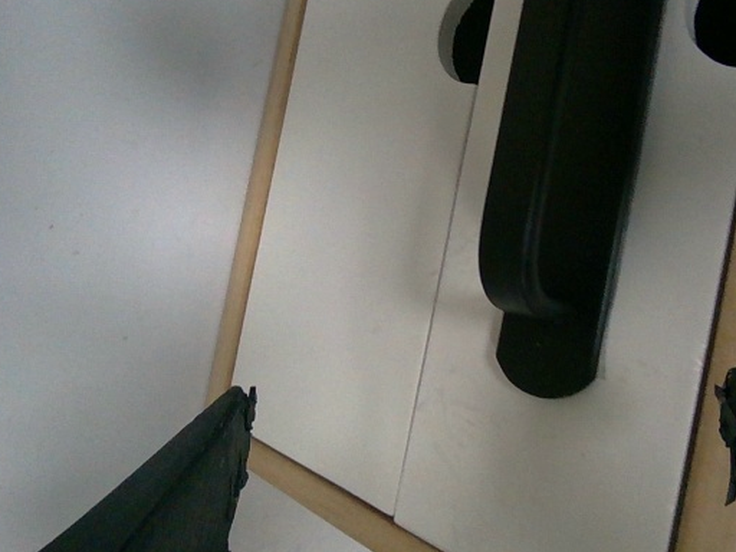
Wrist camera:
[INFO] shift to point the gripper at the handle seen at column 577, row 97 (millimetres; use signs: + is right and up): [+29, +37]
[INFO] estimated depth of the handle (millimetres): 130
